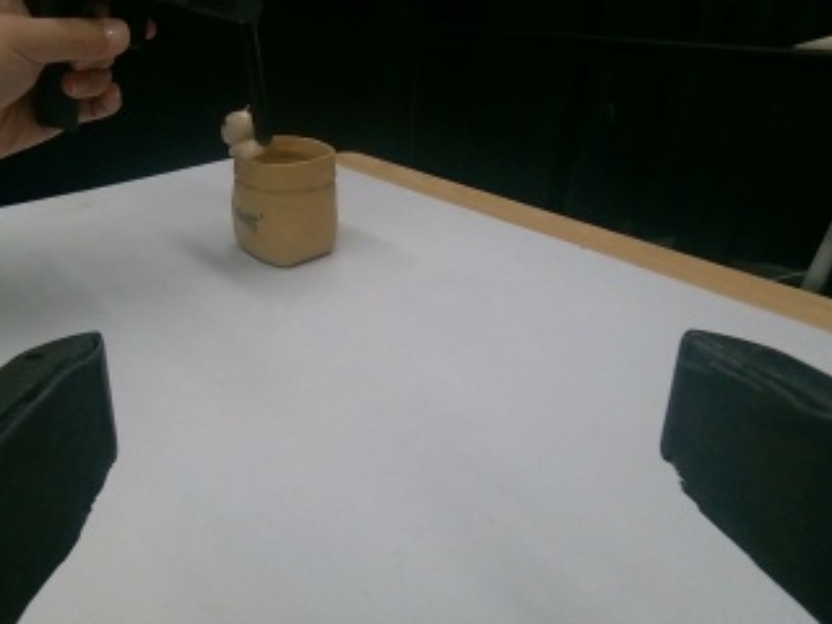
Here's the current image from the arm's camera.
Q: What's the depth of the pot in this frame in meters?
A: Its depth is about 0.391 meters.
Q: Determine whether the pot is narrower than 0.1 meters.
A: Yes
